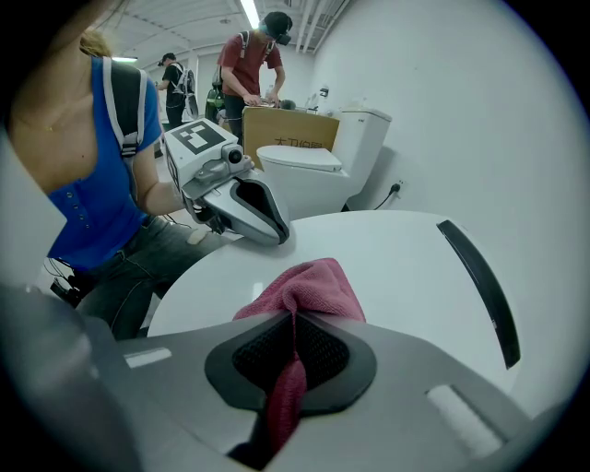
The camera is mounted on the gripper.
Give the pixel coordinates of the cloth.
Answer:
x=312, y=288
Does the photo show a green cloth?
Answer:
no
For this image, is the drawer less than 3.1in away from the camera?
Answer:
I can't see the drawer here.
